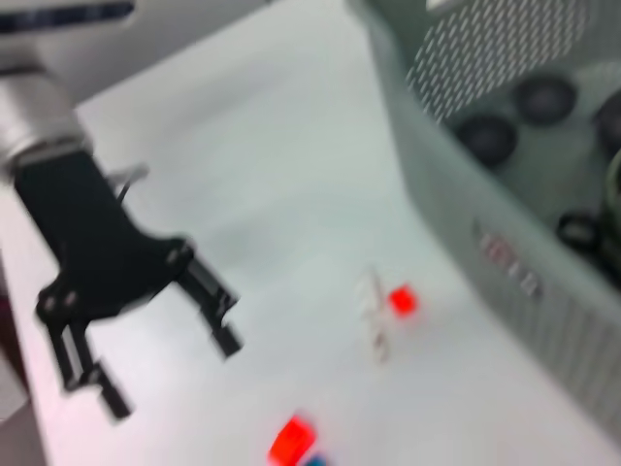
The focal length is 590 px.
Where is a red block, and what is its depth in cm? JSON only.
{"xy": [404, 301], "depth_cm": 42.5}
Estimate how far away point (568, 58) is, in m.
0.494
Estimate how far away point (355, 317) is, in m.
0.431
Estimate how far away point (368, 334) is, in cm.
42.0
